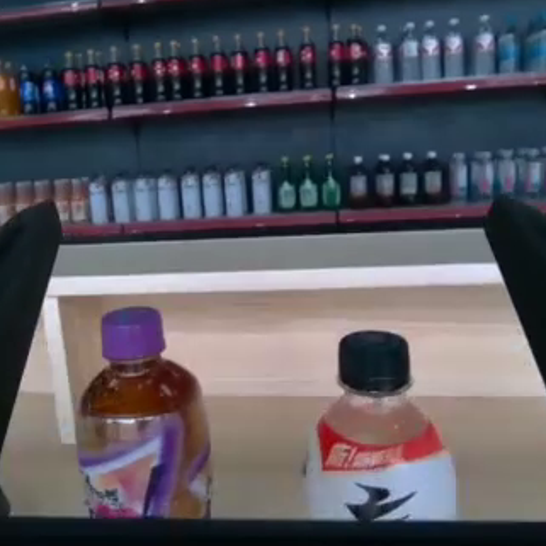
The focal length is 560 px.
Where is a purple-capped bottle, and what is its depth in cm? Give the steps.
Location: (140, 427)
Opposite edges: (77, 417), (204, 410)
Span in the image = sqrt((204 - 77)^2 + (417 - 410)^2) = 127 px
Actual span: about 5.3 cm
Depth = focal length * actual span / span in the image = 560 * 5.3 / 127 = 23.4 cm
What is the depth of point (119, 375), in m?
0.227
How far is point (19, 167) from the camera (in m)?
2.291
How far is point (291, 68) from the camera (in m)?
1.956
